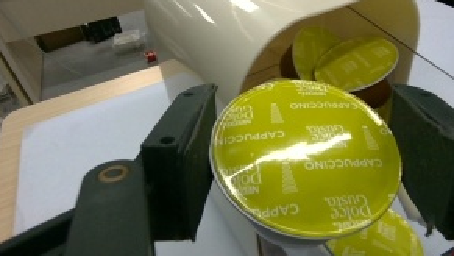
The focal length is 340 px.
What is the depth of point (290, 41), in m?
0.239
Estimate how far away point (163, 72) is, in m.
0.261
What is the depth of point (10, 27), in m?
1.418
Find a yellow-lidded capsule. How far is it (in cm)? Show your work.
Location: (305, 158)
Edge pixels: (211, 145), (399, 174)
Size in pixels = sqrt((399 - 211)**2 + (174 - 145)**2) = 190 px
Actual size ~ 5.0 cm
Depth = focal length * actual size / size in pixels = 340 * 5.0 / 190 = 8.9 cm
